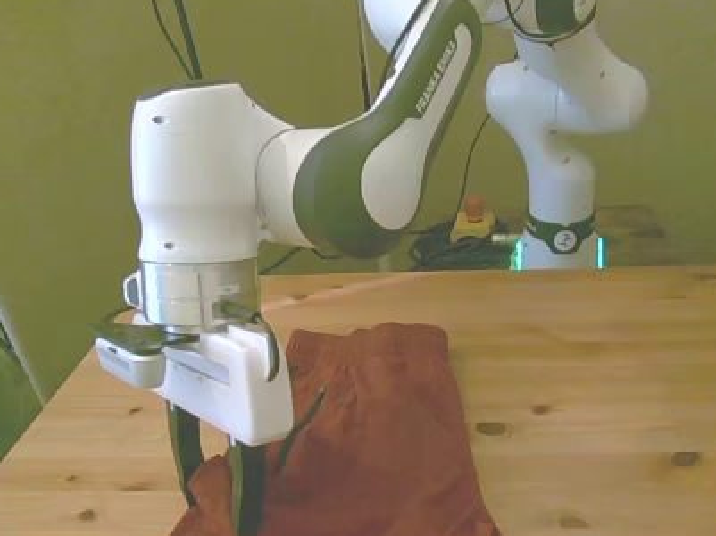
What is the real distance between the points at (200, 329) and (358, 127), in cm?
18.9
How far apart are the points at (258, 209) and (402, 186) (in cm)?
12.4
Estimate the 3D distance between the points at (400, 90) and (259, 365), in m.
0.233
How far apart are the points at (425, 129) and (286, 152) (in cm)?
10.9
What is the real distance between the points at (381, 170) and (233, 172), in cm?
10.7
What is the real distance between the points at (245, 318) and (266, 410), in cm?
6.6
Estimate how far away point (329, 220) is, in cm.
50.3
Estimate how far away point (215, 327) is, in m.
0.513
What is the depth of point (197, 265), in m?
0.502
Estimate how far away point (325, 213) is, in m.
0.500
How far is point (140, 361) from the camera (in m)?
0.615
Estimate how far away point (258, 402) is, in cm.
48.9
